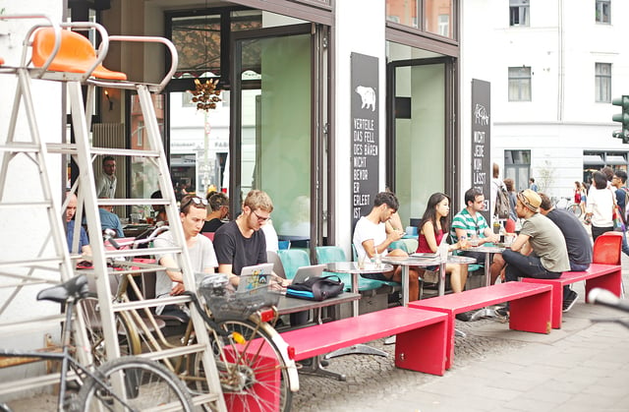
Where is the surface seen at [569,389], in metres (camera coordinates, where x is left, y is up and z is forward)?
(-1.96, -1.41, 6.27)

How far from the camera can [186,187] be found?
61.9ft

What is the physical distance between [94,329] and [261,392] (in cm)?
146

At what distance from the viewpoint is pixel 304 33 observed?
913 centimetres

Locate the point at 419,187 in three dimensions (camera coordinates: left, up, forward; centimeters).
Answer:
(-160, 29, 1248)

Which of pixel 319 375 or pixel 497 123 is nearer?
pixel 319 375

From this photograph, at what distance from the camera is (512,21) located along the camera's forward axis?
104 ft

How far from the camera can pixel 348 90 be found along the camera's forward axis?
9156 millimetres

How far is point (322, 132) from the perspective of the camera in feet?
29.6

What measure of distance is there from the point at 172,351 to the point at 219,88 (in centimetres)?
968

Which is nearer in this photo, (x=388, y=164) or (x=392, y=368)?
(x=392, y=368)

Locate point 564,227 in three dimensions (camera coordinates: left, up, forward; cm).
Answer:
(-298, -26, 973)

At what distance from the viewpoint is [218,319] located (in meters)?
5.03

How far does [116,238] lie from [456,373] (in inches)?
143

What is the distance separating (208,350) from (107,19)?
10423 mm

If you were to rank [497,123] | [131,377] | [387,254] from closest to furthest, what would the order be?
1. [131,377]
2. [387,254]
3. [497,123]

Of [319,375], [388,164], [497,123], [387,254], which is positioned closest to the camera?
[319,375]

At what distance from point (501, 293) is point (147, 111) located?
4.27 m

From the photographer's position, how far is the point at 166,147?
566 inches

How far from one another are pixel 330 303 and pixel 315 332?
26cm

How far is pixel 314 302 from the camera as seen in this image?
19.6ft

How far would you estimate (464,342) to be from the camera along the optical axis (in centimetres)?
802

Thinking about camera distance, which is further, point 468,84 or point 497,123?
point 497,123
